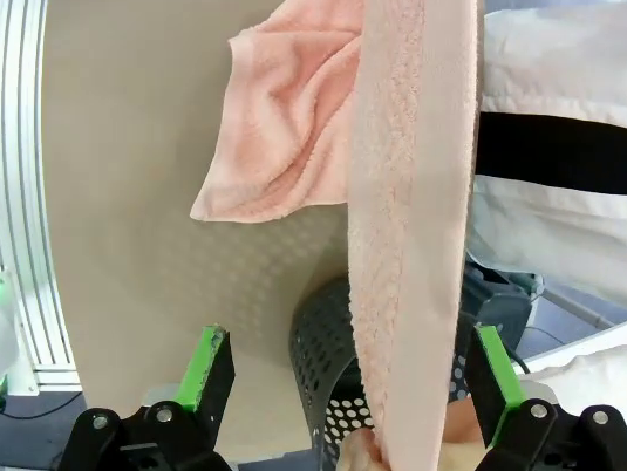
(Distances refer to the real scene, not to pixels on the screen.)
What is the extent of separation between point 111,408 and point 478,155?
67.0 centimetres

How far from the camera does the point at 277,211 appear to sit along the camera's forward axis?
51.3cm

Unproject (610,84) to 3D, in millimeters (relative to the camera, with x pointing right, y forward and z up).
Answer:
(338, 378, 172)

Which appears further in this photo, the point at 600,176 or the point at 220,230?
the point at 220,230

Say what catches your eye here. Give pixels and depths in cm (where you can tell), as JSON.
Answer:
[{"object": "towel", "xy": [410, 229]}, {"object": "basket", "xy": [322, 377], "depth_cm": 41.0}]

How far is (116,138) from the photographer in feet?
1.481

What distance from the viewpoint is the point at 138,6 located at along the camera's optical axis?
0.414m

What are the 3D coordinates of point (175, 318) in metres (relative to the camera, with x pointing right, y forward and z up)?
(-0.182, 0.530, -0.109)

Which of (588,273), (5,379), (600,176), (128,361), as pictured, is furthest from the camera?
(5,379)

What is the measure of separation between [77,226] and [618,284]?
672 millimetres

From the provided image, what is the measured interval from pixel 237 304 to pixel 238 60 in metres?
0.306

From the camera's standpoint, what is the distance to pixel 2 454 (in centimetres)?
137.5

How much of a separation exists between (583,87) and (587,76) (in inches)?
0.58

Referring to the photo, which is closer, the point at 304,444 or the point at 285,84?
the point at 285,84

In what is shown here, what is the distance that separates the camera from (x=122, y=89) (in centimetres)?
43.8

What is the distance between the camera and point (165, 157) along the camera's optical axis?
0.474 metres

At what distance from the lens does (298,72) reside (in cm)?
46.1

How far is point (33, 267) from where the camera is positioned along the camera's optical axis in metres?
0.585
